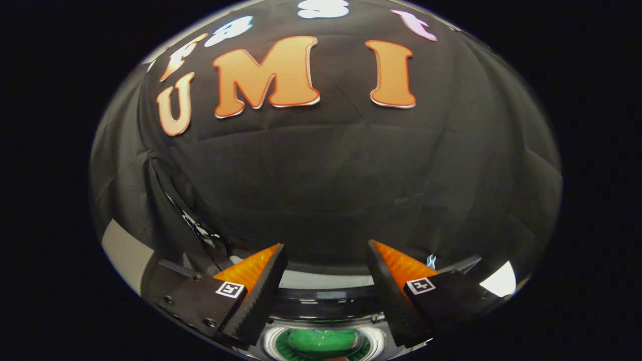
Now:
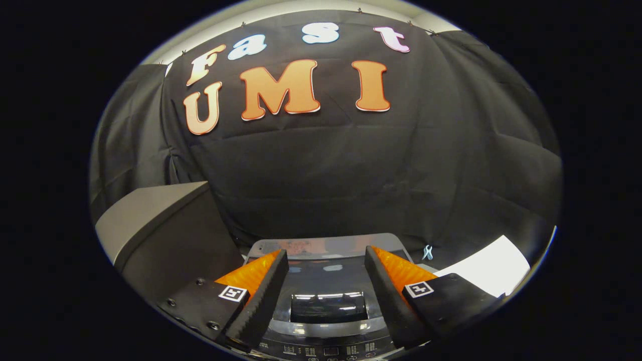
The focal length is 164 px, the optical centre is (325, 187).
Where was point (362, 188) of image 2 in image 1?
[370, 203]
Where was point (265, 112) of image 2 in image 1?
[244, 106]
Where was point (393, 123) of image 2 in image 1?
[418, 124]
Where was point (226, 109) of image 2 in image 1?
[198, 105]
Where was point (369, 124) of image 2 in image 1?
[388, 123]
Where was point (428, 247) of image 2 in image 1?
[432, 257]
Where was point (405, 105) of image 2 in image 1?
[434, 103]
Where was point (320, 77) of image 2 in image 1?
[321, 58]
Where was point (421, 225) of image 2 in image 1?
[428, 237]
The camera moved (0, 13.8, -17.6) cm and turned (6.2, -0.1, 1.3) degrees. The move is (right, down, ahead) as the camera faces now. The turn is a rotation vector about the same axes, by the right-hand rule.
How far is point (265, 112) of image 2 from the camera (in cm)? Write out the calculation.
In image 1: (244, 106)
Lens distortion: too large to triangulate
Estimated depth ≈ 65.4 cm
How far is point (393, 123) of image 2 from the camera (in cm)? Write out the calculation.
In image 1: (418, 124)
Lens distortion: too large to triangulate
Estimated depth ≈ 66.8 cm
